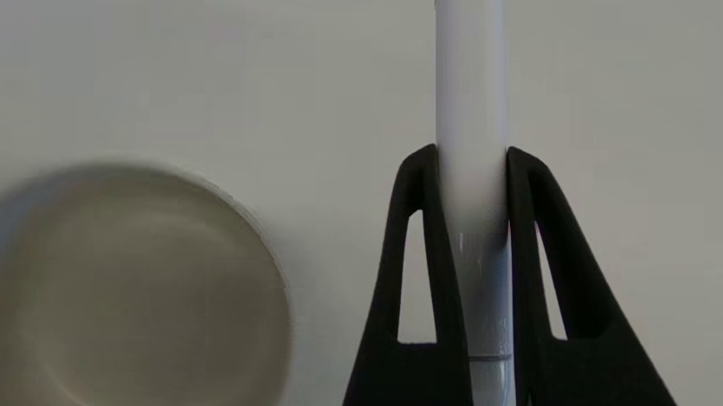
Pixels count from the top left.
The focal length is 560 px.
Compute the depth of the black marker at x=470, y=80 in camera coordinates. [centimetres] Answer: I'd estimate 12.0 centimetres.
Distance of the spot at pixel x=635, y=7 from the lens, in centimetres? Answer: Close to 27.5 centimetres.
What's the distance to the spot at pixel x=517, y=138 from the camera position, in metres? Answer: I'd say 0.264 metres.
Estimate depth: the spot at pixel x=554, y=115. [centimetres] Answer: Close to 26.6 centimetres.
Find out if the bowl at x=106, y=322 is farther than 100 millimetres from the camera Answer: yes
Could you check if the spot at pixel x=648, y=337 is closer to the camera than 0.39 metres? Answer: yes
